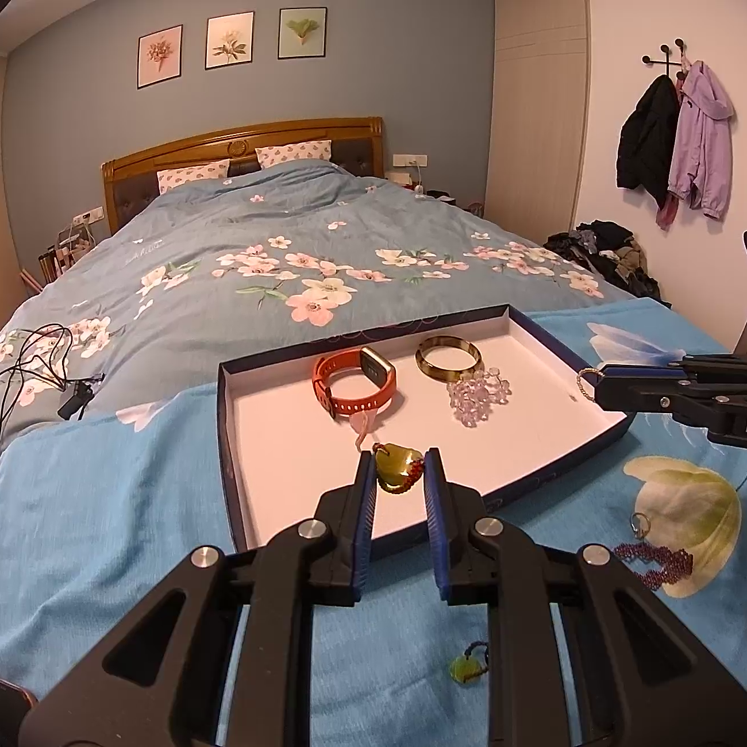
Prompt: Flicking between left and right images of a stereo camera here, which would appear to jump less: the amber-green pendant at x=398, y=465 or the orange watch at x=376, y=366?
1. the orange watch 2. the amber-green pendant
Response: 1

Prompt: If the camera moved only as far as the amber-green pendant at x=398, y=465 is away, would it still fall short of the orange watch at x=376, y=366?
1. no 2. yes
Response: 2

